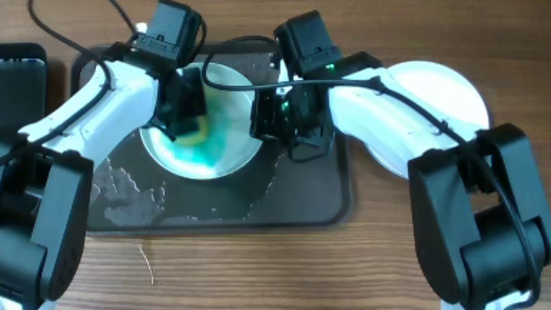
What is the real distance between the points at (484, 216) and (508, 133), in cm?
6.9
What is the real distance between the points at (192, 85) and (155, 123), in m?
0.07
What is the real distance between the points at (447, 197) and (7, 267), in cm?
34.7
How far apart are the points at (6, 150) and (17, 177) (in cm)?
4.7
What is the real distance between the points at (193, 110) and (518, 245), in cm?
46.0
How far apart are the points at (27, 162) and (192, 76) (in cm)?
37.1
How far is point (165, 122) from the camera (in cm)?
87.1
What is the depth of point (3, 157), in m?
0.51
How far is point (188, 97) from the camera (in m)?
0.86
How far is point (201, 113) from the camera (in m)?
0.86
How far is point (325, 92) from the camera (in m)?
0.68
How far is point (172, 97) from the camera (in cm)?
72.1
